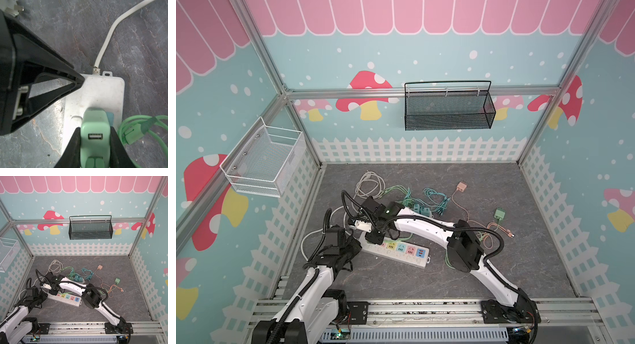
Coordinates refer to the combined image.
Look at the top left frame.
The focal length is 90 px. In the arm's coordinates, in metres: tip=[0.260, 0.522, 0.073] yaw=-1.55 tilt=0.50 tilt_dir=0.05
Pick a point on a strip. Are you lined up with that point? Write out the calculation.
Strip: pixel (103, 89)
Spot straight below the gripper: (94, 133)
Gap right in the picture ≈ 0.011 m
Gap up in the picture ≈ 0.039 m
Picture right, in the arm's axes = (cos(yaw), sin(yaw)) = (cos(-1.55), sin(-1.55)) = (0.021, -1.000)
Picture up, in the arm's axes = (-sin(yaw), cos(yaw)) = (1.000, 0.021)
Move = gap right · picture right + gap up · picture up = 0.011 · (0.021, -1.000) + 0.039 · (1.000, 0.021) = (0.039, -0.010) m
New position = tip + move = (0.260, 0.522) + (0.039, -0.010) = (0.299, 0.512) m
Length of the move = √(0.039² + (-0.010)²) = 0.040 m
Lined up (within 0.02 m)? 0.040 ≥ 0.02, so no
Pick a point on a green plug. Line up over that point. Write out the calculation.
Green plug: pixel (95, 125)
Spot straight below the gripper: (94, 133)
Gap right in the picture ≈ 0.000 m
Gap up in the picture ≈ 0.015 m
Picture right, in the arm's axes = (cos(yaw), sin(yaw)) = (cos(-1.55), sin(-1.55)) = (0.021, -1.000)
Picture up, in the arm's axes = (-sin(yaw), cos(yaw)) = (1.000, 0.021)
Move = gap right · picture right + gap up · picture up = 0.000 · (0.021, -1.000) + 0.015 · (1.000, 0.021) = (0.015, 0.000) m
New position = tip + move = (0.260, 0.522) + (0.015, 0.000) = (0.275, 0.522) m
Length of the move = √(0.015² + 0.000²) = 0.015 m
Lined up before moving (within 0.02 m)? 0.015 < 0.02, so yes
